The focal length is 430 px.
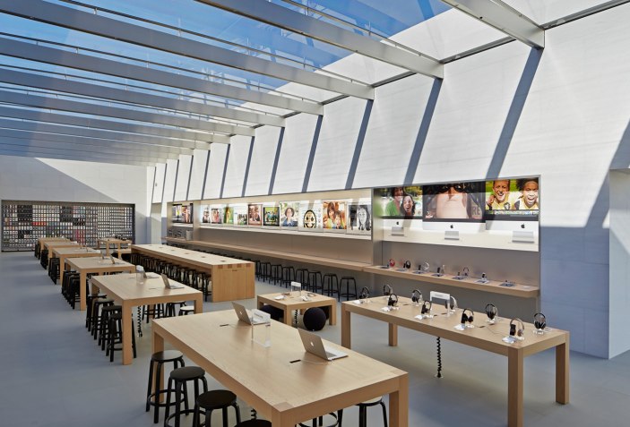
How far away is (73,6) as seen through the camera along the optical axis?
18.4 ft

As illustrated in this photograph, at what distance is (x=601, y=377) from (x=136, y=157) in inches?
674

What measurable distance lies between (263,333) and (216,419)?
2.97 feet

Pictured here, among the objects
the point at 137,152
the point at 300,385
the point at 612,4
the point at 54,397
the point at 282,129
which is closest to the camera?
the point at 300,385

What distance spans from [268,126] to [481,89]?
6.74 meters

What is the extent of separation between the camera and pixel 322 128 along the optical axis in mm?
10039

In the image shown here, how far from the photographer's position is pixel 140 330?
248 inches

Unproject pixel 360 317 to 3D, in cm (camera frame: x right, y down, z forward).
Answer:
(77, 176, 724)

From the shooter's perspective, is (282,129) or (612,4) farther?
(282,129)

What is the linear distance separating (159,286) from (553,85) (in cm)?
607

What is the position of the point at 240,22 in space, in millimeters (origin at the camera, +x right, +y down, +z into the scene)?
(-1076, -2760, 6184)

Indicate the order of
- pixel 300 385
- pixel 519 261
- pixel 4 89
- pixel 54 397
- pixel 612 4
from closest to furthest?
pixel 300 385, pixel 54 397, pixel 612 4, pixel 519 261, pixel 4 89

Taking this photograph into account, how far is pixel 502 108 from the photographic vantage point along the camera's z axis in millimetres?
6340

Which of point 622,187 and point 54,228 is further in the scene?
point 54,228

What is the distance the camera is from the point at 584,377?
457cm

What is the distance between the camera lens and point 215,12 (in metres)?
5.85

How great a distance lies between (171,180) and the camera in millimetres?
18953

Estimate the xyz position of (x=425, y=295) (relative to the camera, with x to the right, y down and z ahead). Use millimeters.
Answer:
(2025, 1515, 7855)

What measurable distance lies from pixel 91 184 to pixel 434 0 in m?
19.6

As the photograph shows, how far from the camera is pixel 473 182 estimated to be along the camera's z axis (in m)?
6.93

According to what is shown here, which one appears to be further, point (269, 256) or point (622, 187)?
point (269, 256)

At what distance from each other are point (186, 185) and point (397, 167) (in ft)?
37.4

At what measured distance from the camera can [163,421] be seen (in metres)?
3.54
